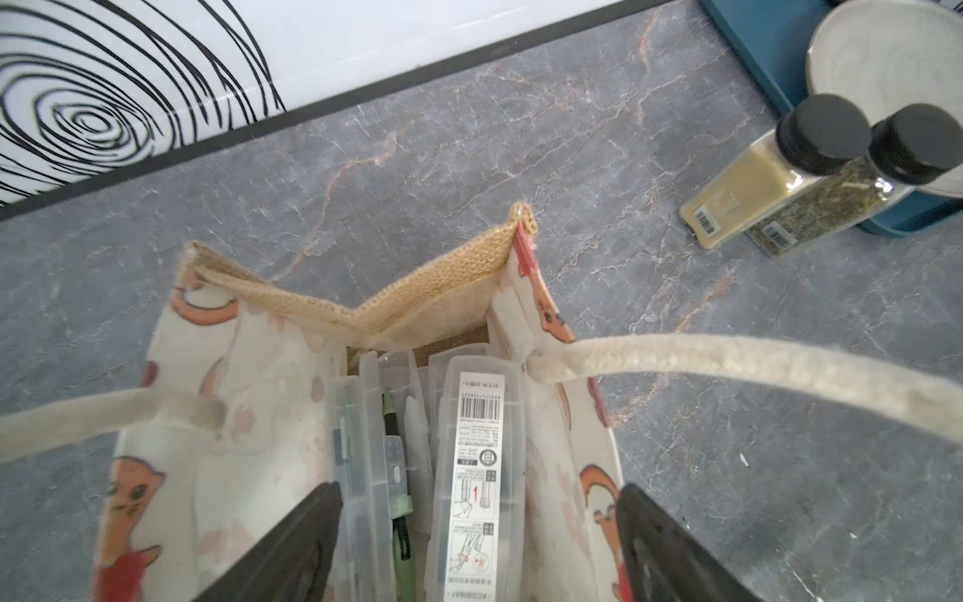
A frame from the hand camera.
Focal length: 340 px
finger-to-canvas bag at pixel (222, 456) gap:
10.7 centimeters
